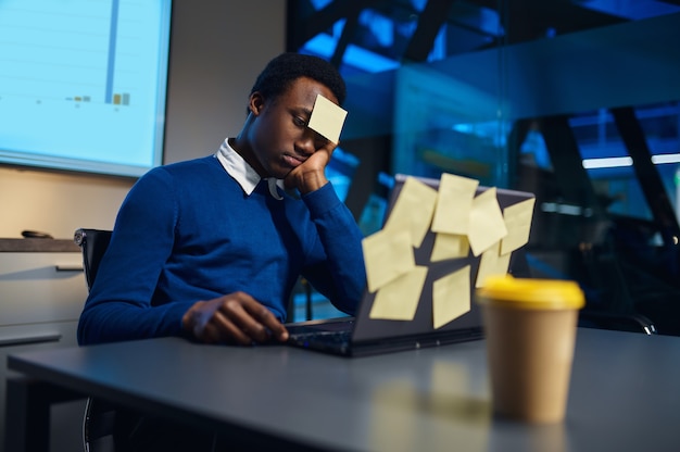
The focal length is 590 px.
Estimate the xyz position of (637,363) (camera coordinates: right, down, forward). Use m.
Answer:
(0.40, 0.19, 0.80)

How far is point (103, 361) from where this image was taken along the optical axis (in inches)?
26.5

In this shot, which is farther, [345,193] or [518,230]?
[345,193]

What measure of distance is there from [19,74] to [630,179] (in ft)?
7.43

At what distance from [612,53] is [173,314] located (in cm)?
196

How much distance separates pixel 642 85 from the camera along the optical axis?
6.91ft

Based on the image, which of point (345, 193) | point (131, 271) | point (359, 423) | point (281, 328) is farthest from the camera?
point (345, 193)

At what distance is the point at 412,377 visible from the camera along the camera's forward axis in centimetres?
67

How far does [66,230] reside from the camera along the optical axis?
2410 mm

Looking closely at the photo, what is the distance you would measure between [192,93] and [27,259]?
126 cm

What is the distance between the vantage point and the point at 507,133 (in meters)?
2.44

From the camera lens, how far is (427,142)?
277 centimetres

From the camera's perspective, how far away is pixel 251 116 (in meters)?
1.45

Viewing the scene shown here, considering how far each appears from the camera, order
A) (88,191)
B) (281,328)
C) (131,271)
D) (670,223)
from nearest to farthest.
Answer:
(281,328), (131,271), (670,223), (88,191)

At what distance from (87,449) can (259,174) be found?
2.23 feet

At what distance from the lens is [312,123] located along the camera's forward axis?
1202 millimetres

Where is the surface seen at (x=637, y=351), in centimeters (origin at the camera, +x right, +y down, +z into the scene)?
(45, 19, 90)

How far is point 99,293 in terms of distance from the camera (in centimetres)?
102

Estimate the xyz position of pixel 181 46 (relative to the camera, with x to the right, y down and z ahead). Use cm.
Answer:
(-76, -87, 286)

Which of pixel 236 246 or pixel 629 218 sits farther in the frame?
pixel 629 218

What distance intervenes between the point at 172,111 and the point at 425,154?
121cm

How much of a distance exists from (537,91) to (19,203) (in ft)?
6.78

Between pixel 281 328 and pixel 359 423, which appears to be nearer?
pixel 359 423
